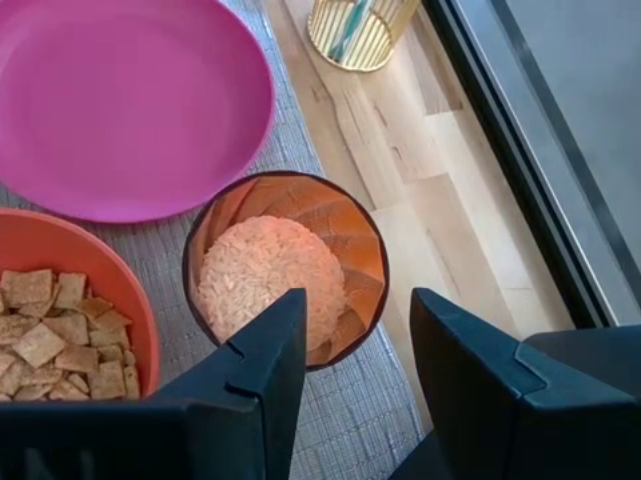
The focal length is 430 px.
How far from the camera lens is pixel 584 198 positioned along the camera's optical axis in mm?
1525

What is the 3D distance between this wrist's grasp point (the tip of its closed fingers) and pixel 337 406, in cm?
19.7

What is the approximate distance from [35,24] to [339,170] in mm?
243

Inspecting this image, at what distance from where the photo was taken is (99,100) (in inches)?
12.04

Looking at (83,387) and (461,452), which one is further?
(83,387)

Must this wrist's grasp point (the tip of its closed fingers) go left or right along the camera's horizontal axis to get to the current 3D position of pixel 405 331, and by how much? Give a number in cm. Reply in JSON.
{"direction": "right", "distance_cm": 5.0}

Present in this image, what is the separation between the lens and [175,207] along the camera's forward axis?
0.277 m

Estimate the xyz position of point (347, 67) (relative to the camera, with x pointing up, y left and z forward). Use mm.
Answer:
(146, -23, 366)

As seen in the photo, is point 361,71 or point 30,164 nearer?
point 30,164

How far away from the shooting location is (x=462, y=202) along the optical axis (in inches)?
14.11

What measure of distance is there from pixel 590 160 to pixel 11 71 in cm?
178.4

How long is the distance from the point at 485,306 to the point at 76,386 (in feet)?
0.914

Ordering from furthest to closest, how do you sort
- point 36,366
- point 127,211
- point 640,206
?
point 640,206 > point 127,211 > point 36,366

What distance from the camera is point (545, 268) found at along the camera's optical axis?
14.11 inches

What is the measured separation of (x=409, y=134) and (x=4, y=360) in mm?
314

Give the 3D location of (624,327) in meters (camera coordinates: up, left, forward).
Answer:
(-0.050, -0.174, 0.244)

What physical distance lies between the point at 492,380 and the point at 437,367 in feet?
0.072

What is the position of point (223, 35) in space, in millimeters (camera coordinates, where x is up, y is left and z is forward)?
(159, 75, 336)

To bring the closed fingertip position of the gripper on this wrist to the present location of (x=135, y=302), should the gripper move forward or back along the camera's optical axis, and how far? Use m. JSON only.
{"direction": "forward", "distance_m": 0.109}

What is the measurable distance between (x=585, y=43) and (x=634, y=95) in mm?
297

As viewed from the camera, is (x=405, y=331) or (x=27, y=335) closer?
(x=27, y=335)

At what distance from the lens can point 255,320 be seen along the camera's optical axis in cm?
8.4

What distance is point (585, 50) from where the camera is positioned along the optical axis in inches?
69.99

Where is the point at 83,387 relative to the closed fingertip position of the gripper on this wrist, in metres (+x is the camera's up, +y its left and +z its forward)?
(-0.055, 0.130, 0.107)

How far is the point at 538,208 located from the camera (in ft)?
1.178

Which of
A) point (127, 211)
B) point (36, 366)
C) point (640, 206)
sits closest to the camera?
point (36, 366)

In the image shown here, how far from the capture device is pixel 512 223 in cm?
36.4
